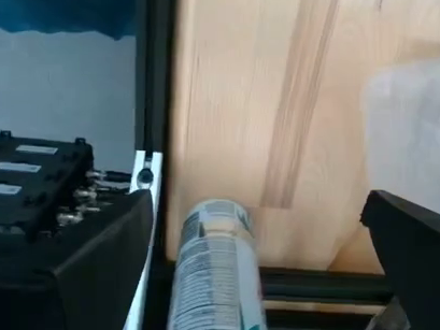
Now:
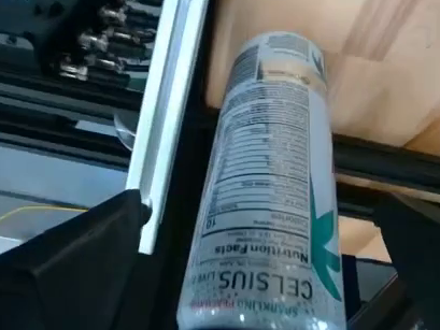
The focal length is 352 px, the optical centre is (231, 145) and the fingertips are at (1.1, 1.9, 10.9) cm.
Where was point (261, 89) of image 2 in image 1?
[202, 244]
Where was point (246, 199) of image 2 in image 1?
[196, 325]
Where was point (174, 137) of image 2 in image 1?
[142, 288]
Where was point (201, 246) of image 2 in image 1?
out of view
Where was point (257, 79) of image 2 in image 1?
[199, 236]
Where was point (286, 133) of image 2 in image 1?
[221, 274]
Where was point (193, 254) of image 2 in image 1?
out of view
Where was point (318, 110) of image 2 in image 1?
[245, 253]
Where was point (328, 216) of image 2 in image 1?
[255, 329]
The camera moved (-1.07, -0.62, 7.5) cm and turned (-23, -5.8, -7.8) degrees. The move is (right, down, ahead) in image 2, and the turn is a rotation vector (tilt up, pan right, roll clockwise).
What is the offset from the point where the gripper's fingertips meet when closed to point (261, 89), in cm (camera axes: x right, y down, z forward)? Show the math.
Same point in image 1: (202, 244)
Lens distortion: small
Without the rotation = (202, 244) rotated by (23, 5.8, 7.8) degrees = (235, 98)
Parallax in x = 235 - 261 = -26 px
Pixels from centre = 235 - 231 = 4 px
Depth = (focal length · move right - pixels from centre · move ahead) / parallax = (352 · (-1.07) - 4 · 7.5) / (-26) = (-376.64 - 30) / (-26) = -406.64 / (-26) = 15.6 cm
Right of the camera = (x - centre x) · depth / focal length = (261 - 231) · 15.6 / 352 = 1.3 cm
Down from the camera = (y - centre y) · depth / focal length = (89 - 145) · 15.6 / 352 = -2.5 cm
Offset = (right, down, depth) - fingertips = (1.3, -2.5, 15.6) - (1.1, 1.9, 10.9) = (0.2, -4.4, 4.7) cm
Between the fingers? no
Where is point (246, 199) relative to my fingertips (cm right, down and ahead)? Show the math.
Same point in image 1: (196, 325)
Lens distortion: small
Without the rotation = (196, 325) rotated by (23, 5.8, 7.8) degrees = (222, 167)
Parallax in y = 167 - 199 = -32 px
Pixels from centre = 167 - 145 = 22 px
Depth = (focal length · move down - pixels from centre · move ahead) / parallax = (352 · (-0.62) - 22 · 7.5) / (-32) = (-218.24 - 165) / (-32) = -383.24 / (-32) = 12.0 cm
Right of the camera = (x - centre x) · depth / focal length = (246 - 231) · 12.0 / 352 = 0.5 cm
Down from the camera = (y - centre y) · depth / focal length = (199 - 145) · 12.0 / 352 = 1.8 cm
Offset = (right, down, depth) - fingertips = (0.5, 1.8, 12.0) - (1.1, 1.9, 10.9) = (-0.6, -0.1, 1.1) cm
Between the fingers? maybe
